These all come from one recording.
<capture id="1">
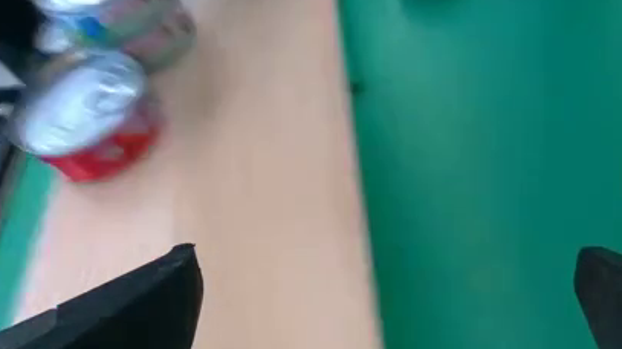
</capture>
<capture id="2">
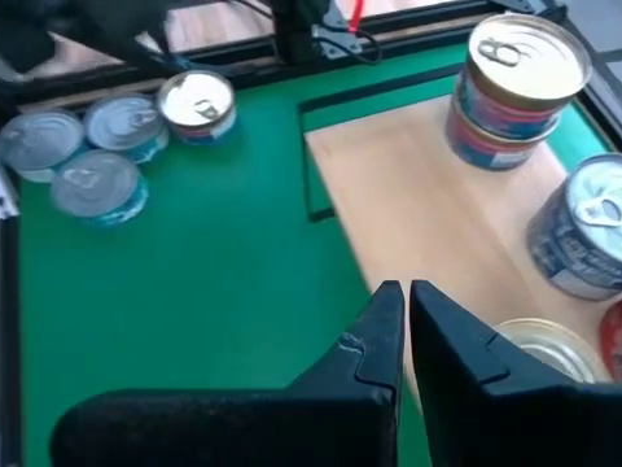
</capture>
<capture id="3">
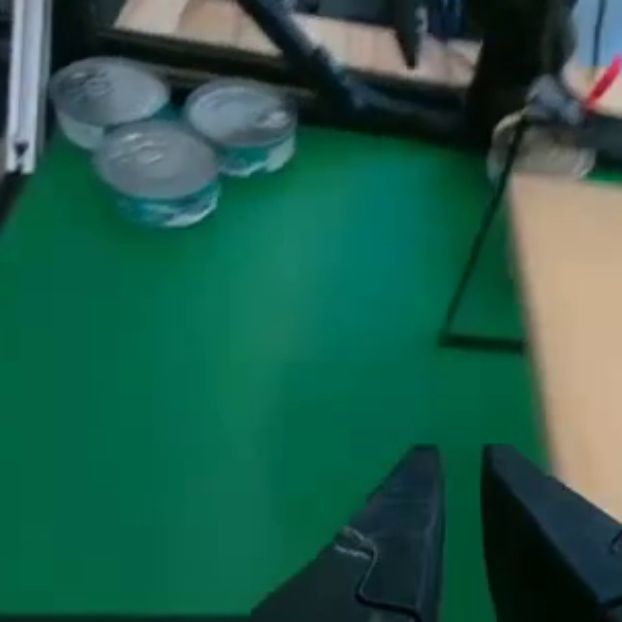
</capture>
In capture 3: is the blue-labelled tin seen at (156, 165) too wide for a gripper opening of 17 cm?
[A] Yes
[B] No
B
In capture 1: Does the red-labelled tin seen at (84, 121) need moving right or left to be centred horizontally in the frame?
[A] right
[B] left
A
